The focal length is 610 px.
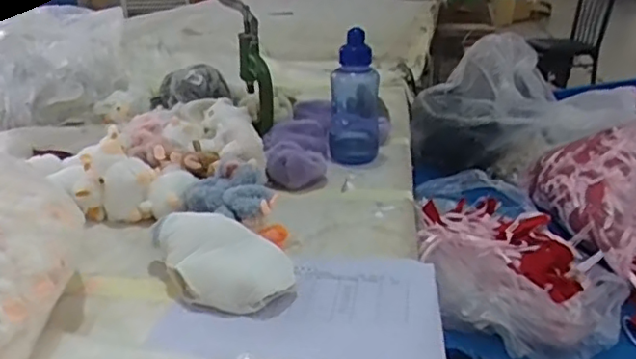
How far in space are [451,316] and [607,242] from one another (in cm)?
36.3

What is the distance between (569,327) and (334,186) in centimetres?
40.4

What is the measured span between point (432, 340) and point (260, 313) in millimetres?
188

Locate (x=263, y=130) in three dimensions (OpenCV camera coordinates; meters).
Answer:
(-0.100, -0.090, 1.119)

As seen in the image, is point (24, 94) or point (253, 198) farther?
point (24, 94)

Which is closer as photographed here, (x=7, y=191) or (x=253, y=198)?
(x=7, y=191)

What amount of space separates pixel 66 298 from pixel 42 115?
2.109ft

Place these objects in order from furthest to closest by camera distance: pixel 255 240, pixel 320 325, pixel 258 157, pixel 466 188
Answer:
pixel 466 188
pixel 258 157
pixel 255 240
pixel 320 325

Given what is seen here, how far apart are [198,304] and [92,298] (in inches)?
4.99

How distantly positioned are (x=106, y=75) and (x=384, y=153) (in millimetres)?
641

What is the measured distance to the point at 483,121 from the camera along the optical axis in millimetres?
1370

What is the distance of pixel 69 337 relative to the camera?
62.0 centimetres

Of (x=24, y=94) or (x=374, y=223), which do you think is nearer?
(x=374, y=223)

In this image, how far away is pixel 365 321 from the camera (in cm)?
65.2

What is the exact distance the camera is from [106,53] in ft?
4.528

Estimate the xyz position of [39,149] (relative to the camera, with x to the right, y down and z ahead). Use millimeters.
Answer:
(-485, -53, 1057)

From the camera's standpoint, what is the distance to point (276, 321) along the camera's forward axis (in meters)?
0.666

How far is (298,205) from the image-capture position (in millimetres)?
916

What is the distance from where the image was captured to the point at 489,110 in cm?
138.0

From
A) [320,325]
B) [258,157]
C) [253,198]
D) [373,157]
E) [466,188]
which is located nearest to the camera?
[320,325]

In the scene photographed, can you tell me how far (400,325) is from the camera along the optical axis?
0.638 m

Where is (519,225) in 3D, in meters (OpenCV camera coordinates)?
(0.349, 0.079, 1.051)

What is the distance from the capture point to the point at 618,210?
3.623 ft
